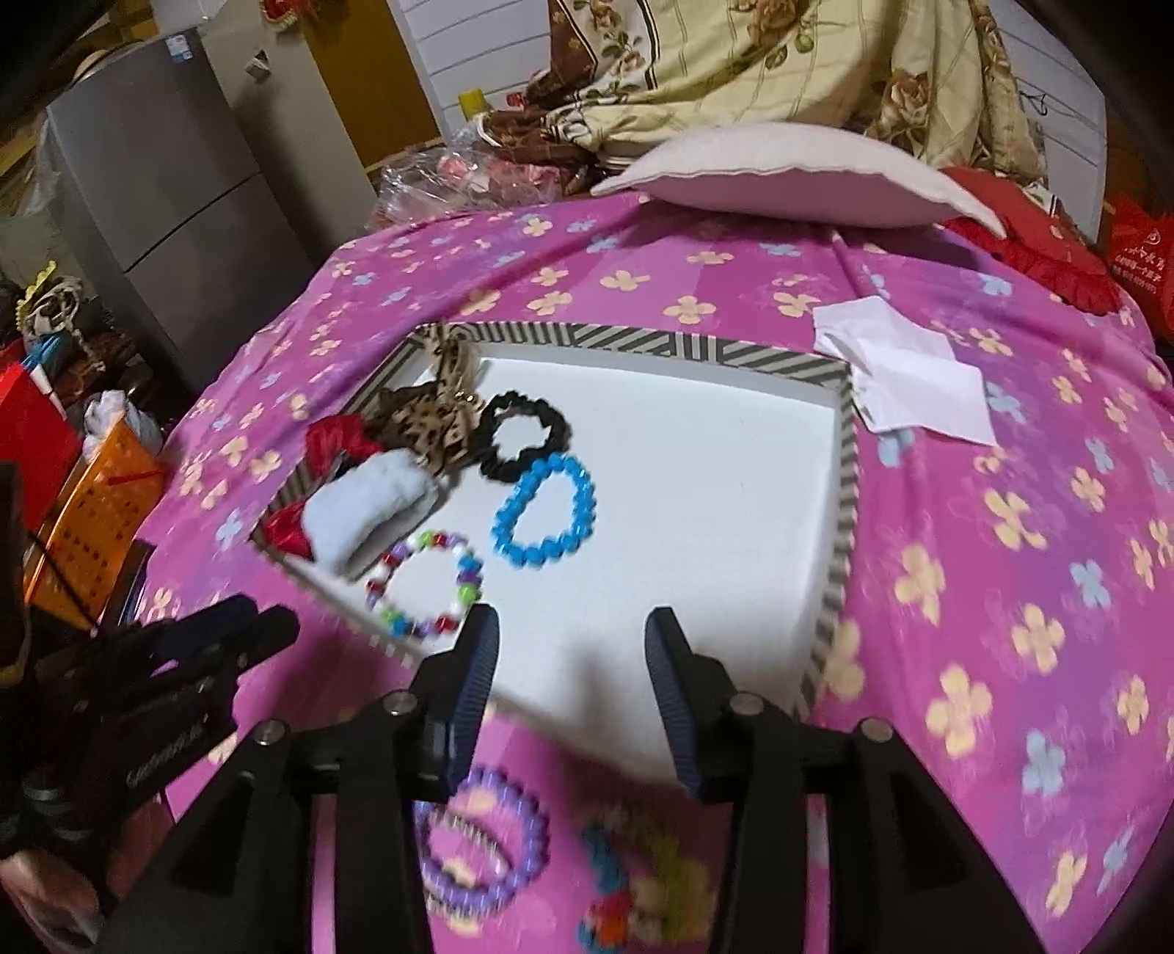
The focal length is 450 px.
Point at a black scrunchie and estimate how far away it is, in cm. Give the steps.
Position in the image: (511, 402)
Edge pixels: (473, 459), (554, 408)
Size in pixels = √((554 - 473)² + (459 - 408)²) = 96 px
True size ≈ 5.9 cm
Distance from the camera = focal length × true size / size in pixels = 450 × 5.9 / 96 = 27.7 cm
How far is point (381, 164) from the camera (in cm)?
102.3
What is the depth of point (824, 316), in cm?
28.7
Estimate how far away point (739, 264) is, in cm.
36.6
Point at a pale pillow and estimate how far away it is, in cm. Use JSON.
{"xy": [780, 170], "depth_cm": 29.4}
